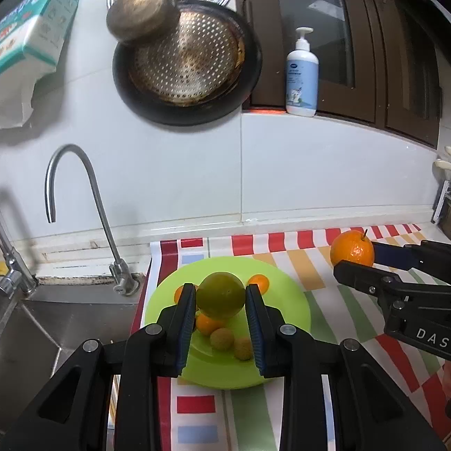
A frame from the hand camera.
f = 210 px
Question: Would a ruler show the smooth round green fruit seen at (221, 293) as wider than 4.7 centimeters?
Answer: No

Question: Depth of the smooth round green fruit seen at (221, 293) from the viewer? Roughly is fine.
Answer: ~11 centimeters

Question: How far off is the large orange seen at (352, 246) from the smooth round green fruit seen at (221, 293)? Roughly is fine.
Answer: ~11 centimeters

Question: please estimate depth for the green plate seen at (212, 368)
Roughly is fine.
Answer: ~21 centimeters

